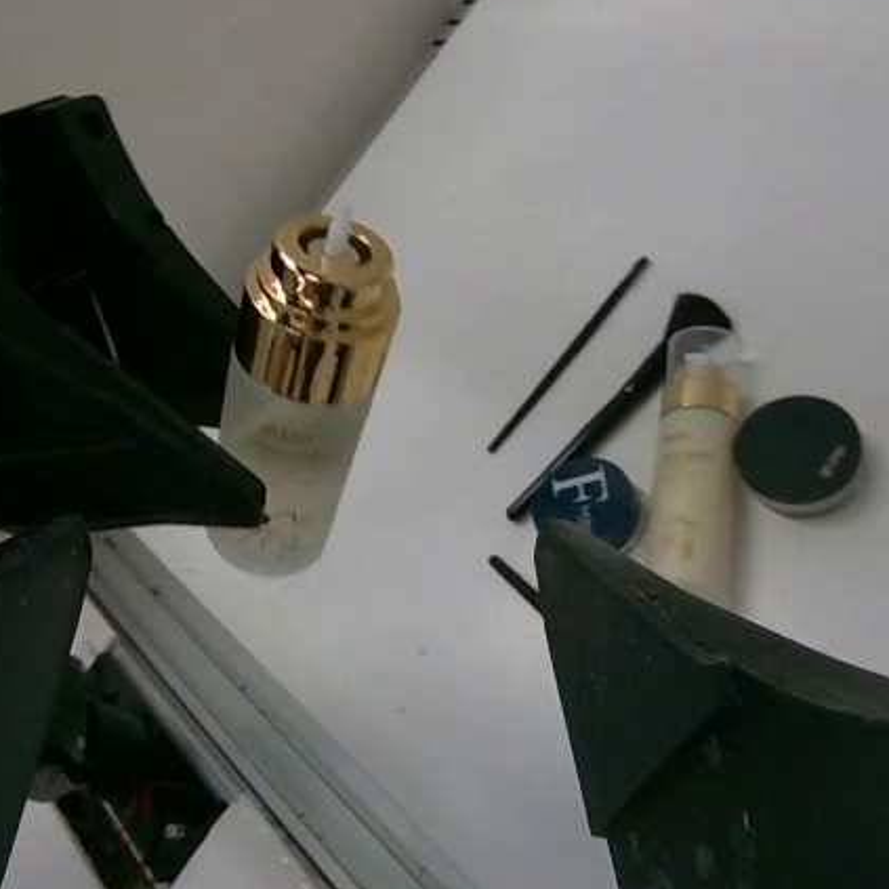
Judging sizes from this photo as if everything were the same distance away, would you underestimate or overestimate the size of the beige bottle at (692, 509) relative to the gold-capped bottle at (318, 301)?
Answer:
Underestimate.
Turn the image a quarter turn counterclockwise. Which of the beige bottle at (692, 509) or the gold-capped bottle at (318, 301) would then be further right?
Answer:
The beige bottle.
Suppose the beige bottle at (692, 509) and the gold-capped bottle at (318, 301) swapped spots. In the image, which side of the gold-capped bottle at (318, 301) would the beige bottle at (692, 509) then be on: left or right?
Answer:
Left.
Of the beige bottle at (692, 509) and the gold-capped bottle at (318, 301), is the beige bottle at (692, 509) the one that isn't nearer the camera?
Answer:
Yes.
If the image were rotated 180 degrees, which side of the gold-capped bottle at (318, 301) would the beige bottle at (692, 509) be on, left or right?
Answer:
Left.
